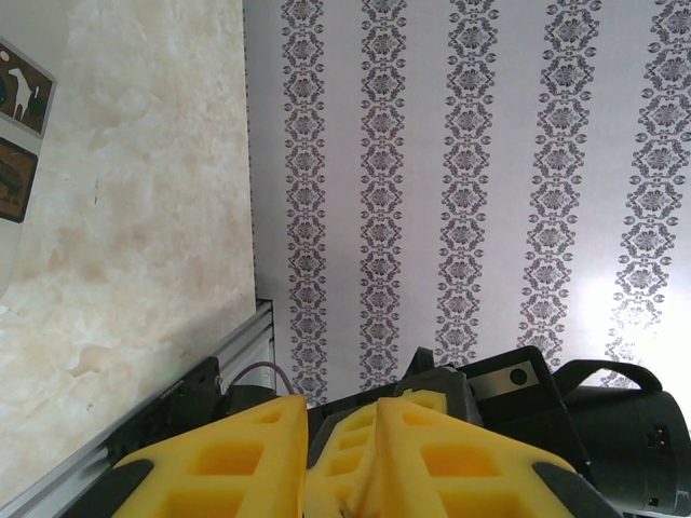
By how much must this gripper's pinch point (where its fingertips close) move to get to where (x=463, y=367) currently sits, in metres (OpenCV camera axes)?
(0.050, 0.008, 0.078)

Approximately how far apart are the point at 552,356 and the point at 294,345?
45.3 centimetres

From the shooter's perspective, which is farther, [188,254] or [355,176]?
[355,176]

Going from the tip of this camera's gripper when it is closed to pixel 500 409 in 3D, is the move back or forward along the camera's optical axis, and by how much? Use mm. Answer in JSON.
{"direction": "forward", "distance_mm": 68}

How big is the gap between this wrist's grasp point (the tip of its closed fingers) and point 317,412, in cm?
8.2

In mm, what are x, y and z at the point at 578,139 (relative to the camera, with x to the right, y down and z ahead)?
(357, -183, 626)

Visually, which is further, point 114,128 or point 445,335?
point 445,335

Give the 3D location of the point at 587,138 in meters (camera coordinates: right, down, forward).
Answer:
(0.369, -0.183, 0.622)

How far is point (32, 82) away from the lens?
0.748 ft

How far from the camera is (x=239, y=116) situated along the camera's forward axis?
25.13 inches

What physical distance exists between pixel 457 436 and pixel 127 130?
442mm

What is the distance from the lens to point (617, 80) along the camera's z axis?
598 millimetres

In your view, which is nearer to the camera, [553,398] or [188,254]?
[553,398]

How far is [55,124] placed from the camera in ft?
1.11

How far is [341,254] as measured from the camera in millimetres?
748

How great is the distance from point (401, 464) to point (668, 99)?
739mm

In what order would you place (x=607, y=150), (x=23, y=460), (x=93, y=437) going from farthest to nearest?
(x=607, y=150) > (x=93, y=437) > (x=23, y=460)

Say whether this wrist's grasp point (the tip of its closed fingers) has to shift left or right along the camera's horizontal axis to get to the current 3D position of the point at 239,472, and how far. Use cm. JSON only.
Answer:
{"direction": "left", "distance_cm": 1.8}

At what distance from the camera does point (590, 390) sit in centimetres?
21.2

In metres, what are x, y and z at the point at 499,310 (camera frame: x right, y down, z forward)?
(0.269, 0.080, 0.708)

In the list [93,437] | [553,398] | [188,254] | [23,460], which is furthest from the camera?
[188,254]

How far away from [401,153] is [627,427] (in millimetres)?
559

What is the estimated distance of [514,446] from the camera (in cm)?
6.9

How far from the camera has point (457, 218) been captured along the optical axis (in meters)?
0.69

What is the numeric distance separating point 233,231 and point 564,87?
0.53 m

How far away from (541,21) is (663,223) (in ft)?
1.14

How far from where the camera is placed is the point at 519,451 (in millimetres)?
67
